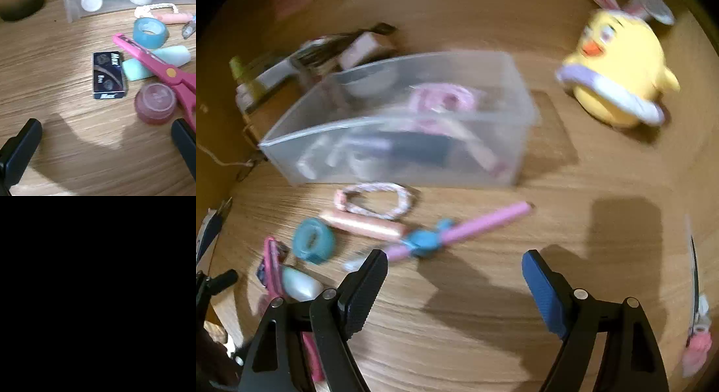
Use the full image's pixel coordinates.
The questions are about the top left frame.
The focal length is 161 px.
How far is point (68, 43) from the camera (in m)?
0.182
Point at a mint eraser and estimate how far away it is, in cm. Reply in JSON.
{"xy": [175, 56], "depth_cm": 14.6}
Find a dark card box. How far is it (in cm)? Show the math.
Pixel: (108, 76)
Edge pixels: (92, 76), (124, 74)
Span in the image = √((124 - 92)² + (76 - 74)²) = 32 px
Physical span ≈ 2.8 cm
Depth = focal length × physical span / span in the image = 161 × 2.8 / 32 = 14.1 cm
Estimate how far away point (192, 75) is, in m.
0.128
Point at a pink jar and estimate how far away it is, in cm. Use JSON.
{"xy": [155, 103], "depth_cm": 11.4}
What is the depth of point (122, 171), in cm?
9.9
